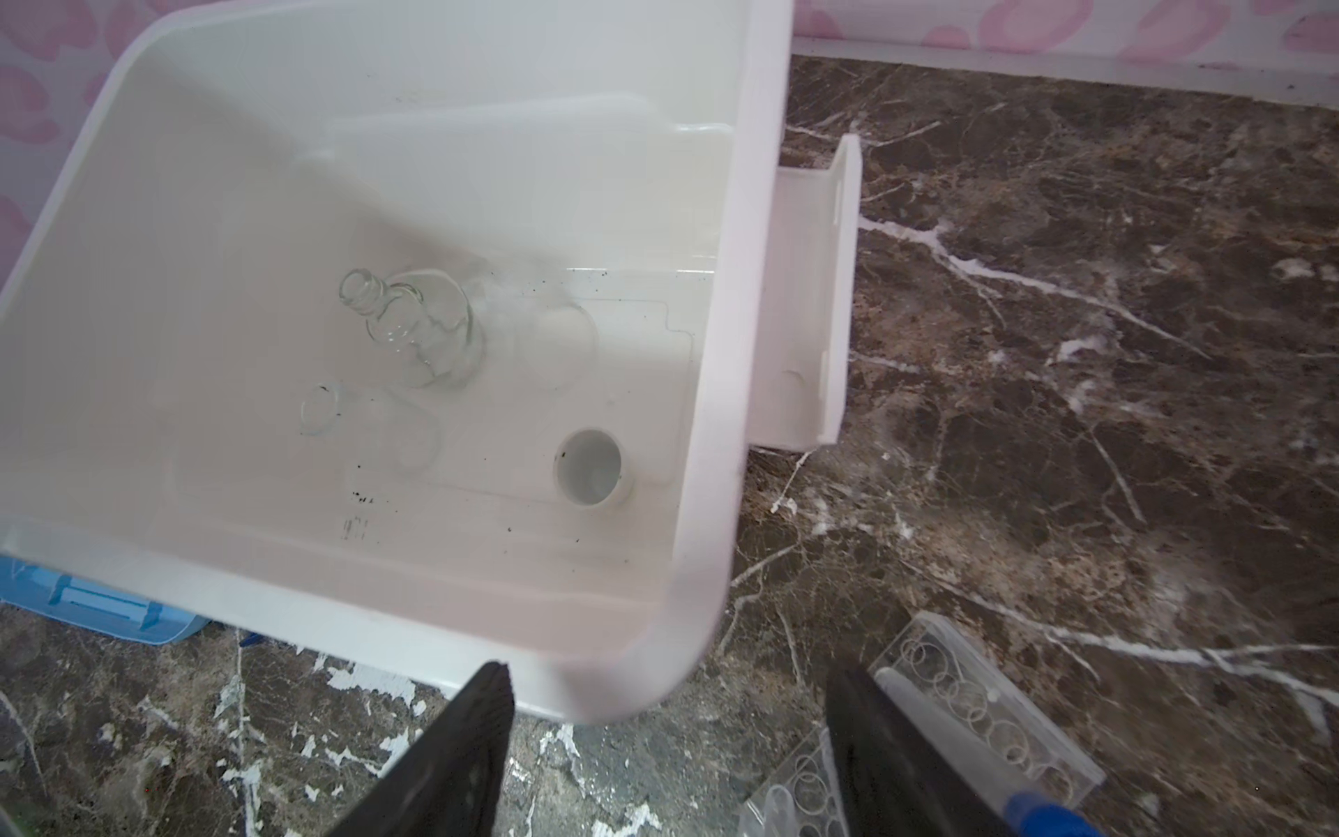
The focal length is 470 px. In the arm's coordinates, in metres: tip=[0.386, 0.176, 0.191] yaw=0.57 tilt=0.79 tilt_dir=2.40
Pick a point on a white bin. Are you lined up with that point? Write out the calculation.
White bin: pixel (541, 149)
Where the gripper would land if lowered straight down: (669, 679)
Offset right in the picture ~ -0.087 m
Offset up in the picture ~ 0.226 m
Picture right, in the arm's axes = (cos(yaw), sin(yaw)) = (cos(0.57), sin(0.57)) = (0.842, 0.540)
Picture up, in the arm's axes = (-sin(yaw), cos(yaw)) = (-0.540, 0.842)
Move = offset right * picture right + offset up * picture up = -0.087 * (0.842, 0.540) + 0.226 * (-0.540, 0.842) = (-0.195, 0.143) m
Goal = tip + move = (0.386, 0.176) + (-0.195, 0.143) = (0.191, 0.319) m
Distance to move = sqrt((-0.195)**2 + 0.143**2) = 0.242 m
Lined up (within 0.02 m)? 0.242 >= 0.02, so no
